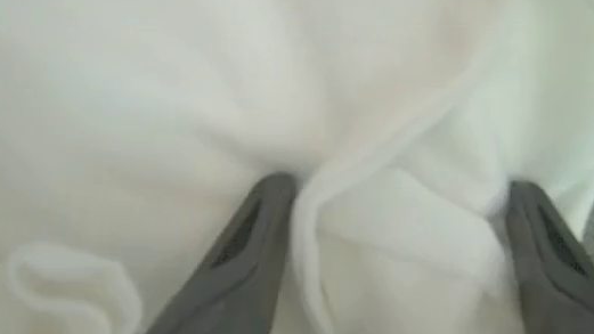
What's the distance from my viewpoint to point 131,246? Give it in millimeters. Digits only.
107

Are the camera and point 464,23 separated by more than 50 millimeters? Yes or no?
Yes.

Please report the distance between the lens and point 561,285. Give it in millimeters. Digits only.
78

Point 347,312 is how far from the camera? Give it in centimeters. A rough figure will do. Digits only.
10

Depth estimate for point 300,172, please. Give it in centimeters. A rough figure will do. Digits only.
10

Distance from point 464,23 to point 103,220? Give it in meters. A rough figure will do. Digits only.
0.07

